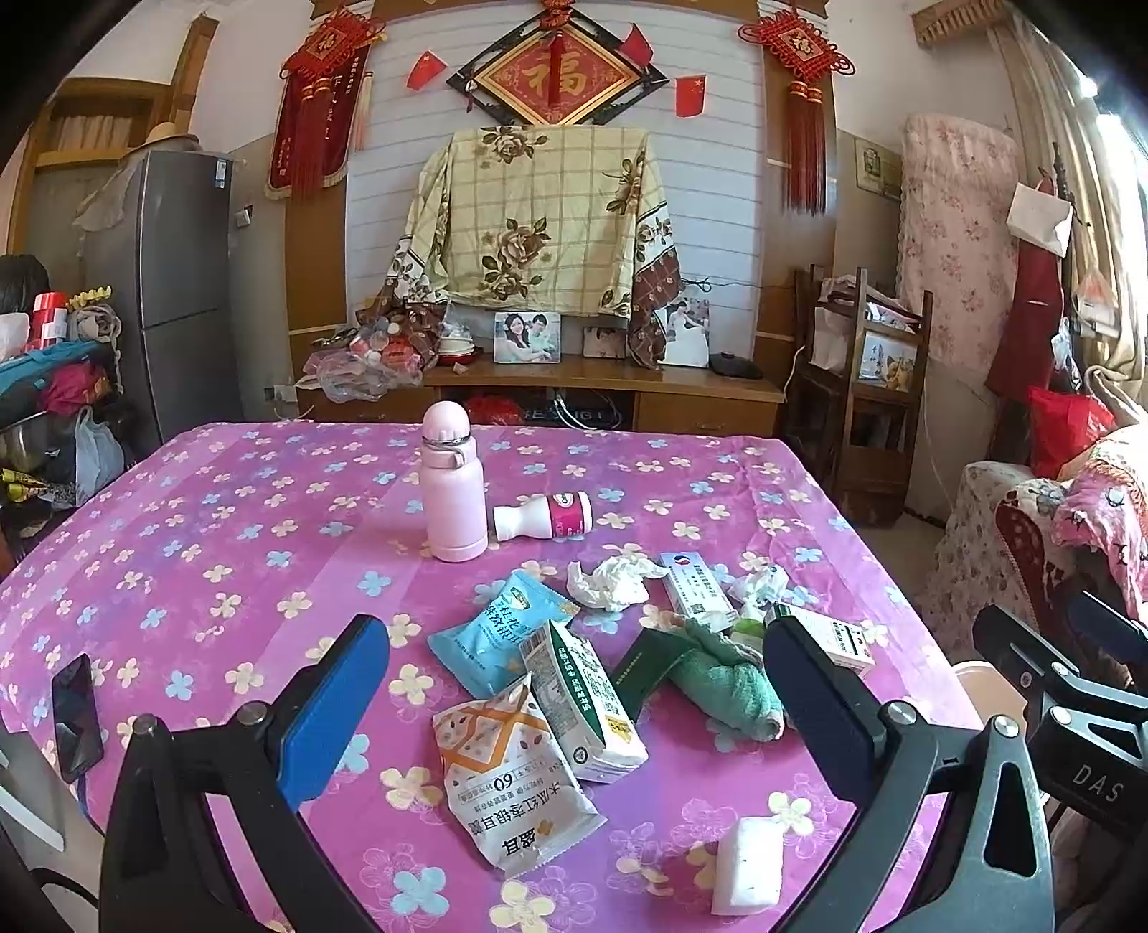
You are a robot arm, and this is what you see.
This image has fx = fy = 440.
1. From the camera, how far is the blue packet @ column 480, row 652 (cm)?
32.0 cm from the camera.
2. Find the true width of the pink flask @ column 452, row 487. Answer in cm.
Just about 6.4 cm.
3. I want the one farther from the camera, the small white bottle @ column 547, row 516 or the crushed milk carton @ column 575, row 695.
Looks like the small white bottle.
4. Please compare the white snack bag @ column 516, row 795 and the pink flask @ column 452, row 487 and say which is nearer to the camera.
The white snack bag.
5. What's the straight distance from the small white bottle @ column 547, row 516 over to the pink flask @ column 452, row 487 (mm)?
115 mm or so.
